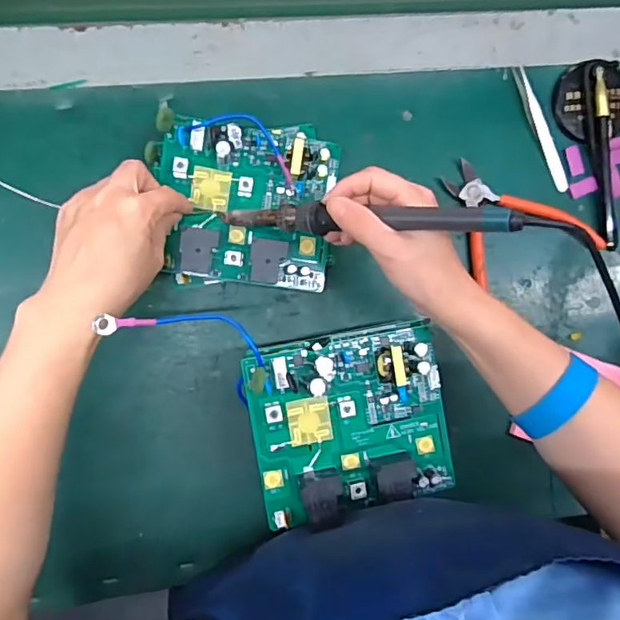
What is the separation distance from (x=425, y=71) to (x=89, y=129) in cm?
27.6

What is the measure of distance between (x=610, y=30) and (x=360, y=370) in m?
0.383

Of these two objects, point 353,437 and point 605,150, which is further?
point 605,150

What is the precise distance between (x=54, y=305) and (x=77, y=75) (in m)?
0.214

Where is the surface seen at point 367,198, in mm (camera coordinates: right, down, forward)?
(38, -73, 354)

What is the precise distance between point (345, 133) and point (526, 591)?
0.344 metres

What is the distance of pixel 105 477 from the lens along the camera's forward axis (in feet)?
1.352

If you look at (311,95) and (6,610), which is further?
(311,95)

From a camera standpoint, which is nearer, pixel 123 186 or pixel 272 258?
pixel 123 186

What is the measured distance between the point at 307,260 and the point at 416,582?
9.82 inches

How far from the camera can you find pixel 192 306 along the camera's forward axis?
0.430 meters

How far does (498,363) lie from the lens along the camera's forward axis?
330 millimetres

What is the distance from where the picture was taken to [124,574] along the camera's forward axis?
16.31 inches

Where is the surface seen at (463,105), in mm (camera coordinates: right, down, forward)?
(130, -173, 454)

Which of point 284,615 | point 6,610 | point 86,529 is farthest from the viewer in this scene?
point 86,529

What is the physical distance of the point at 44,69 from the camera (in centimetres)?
41.2

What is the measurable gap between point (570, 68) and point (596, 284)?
0.188 meters

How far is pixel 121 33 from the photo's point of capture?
0.418m

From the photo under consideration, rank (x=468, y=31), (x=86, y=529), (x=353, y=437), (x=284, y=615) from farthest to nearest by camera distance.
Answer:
(x=468, y=31)
(x=86, y=529)
(x=353, y=437)
(x=284, y=615)

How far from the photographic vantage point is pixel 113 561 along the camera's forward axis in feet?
1.354

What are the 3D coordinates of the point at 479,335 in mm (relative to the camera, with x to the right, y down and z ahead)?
(103, 16, 325)

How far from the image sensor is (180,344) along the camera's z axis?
0.426 m

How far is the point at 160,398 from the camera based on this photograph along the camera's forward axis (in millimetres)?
422
